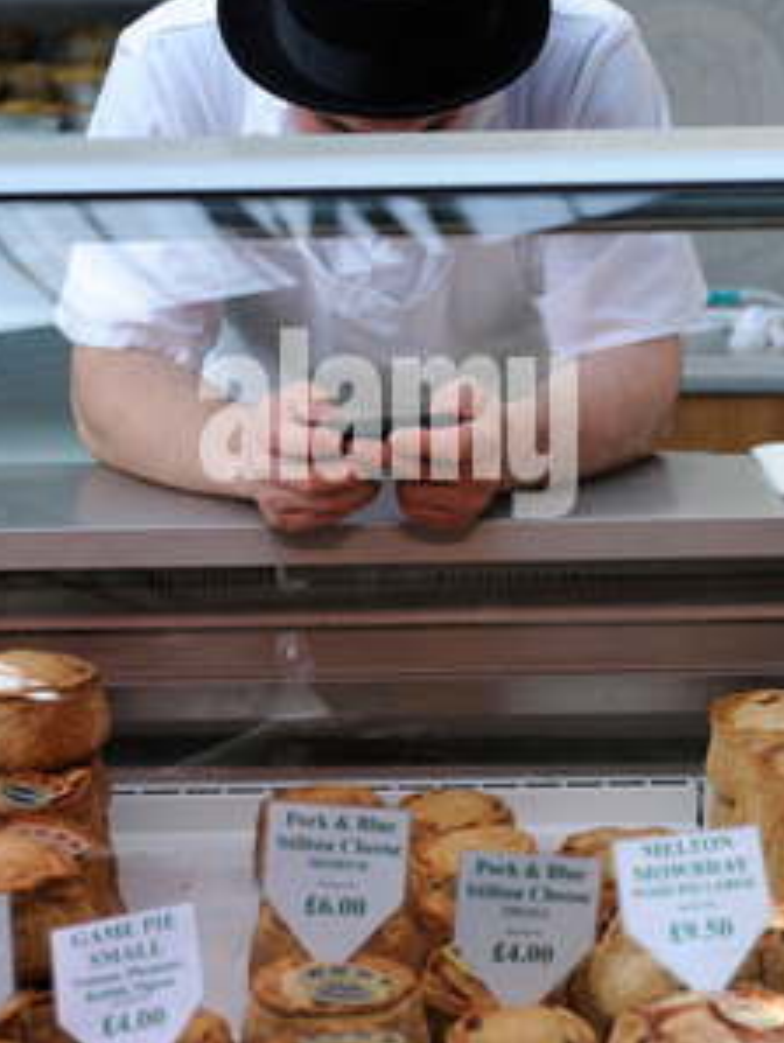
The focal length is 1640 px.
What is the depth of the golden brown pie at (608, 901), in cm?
114.6
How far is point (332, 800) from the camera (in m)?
1.225
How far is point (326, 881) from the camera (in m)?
1.102
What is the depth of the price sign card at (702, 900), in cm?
104.6
